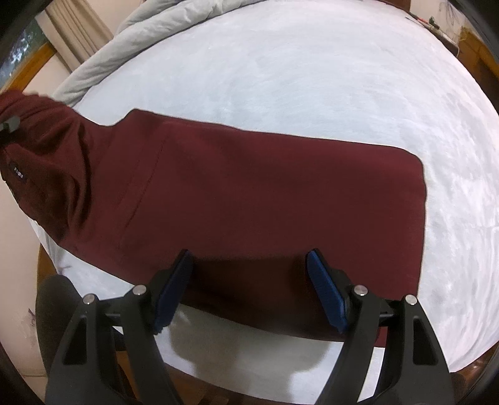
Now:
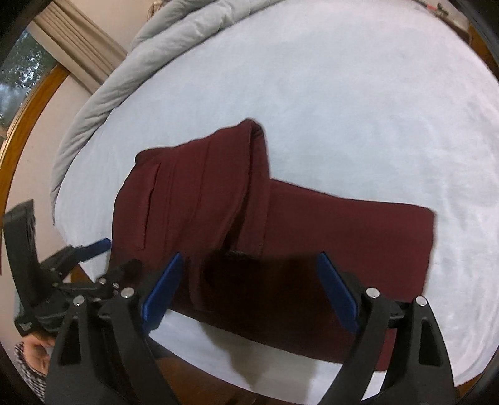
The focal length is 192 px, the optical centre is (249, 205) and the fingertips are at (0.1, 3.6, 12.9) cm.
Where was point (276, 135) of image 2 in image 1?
[253, 99]
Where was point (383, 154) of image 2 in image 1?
[362, 118]
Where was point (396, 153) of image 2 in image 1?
[376, 119]
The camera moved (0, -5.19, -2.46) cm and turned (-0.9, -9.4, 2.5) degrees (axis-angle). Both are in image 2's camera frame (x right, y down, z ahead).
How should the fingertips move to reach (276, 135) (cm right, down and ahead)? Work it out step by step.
Match in image 1: (253, 99)
Lens distortion: too large to triangulate
Depth ≈ 24.7 cm
Right of the camera ≈ 3.7 cm
Down from the camera ≈ -9.5 cm
Offset = (right, down, depth) - fingertips = (3.7, -9.5, 24.7) - (0.1, 3.6, 12.9) = (3.6, -13.1, 11.8) cm
If I closed now, would that point be between the fingertips? no
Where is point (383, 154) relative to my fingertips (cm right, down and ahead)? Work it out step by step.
Match in image 1: (362, 118)
Lens distortion: too large to triangulate
Depth ≈ 18.2 cm
Right of the camera ≈ 16.0 cm
Down from the camera ≈ -6.2 cm
Offset = (right, down, depth) - fingertips = (16.0, -6.2, 18.2) - (0.1, 3.6, 12.9) = (15.9, -9.8, 5.3) cm
If I closed now, would that point be between the fingertips? no
